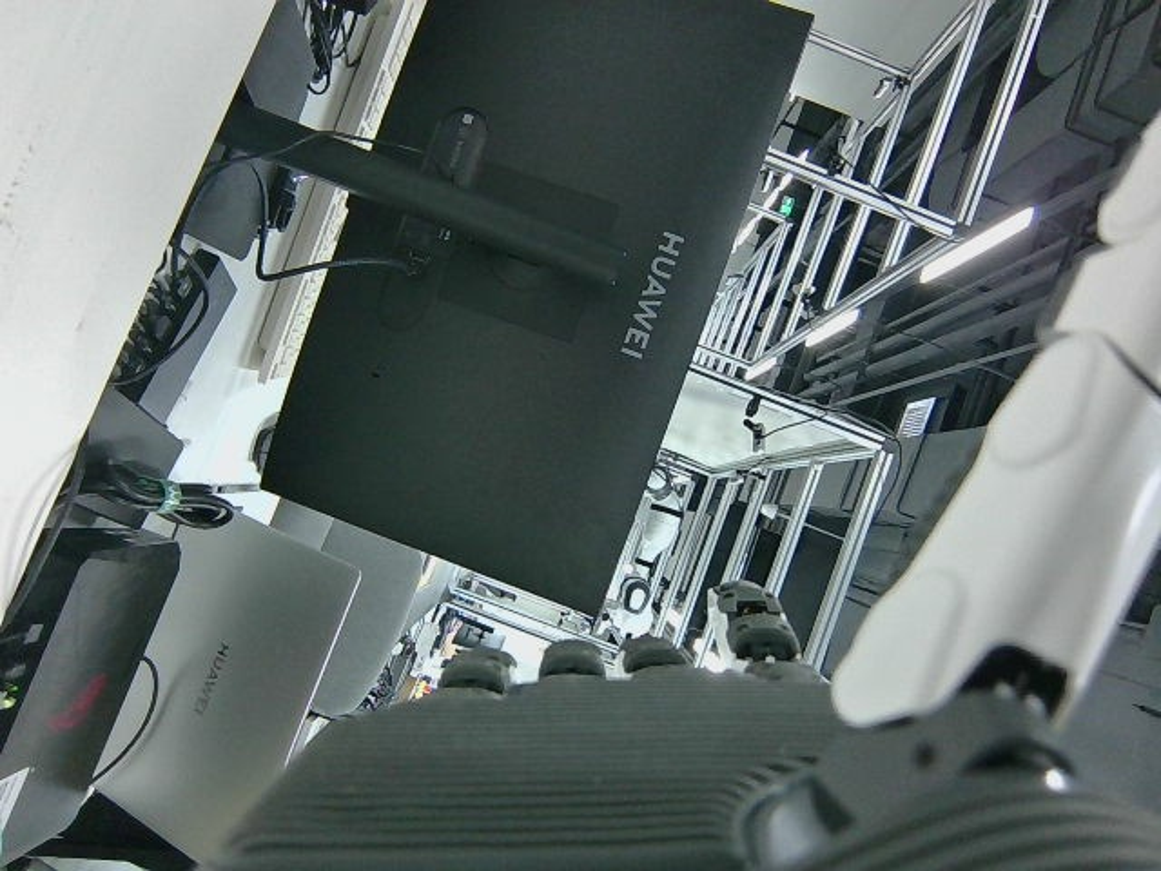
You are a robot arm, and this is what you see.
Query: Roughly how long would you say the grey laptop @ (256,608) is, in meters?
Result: close to 0.316 meters
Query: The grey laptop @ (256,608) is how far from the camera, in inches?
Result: That's 31.8 inches.
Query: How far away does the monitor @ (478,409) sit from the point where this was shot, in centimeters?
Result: I'd estimate 69.9 centimeters.
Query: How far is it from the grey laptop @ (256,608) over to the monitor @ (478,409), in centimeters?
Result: Best guess: 31.3 centimeters.
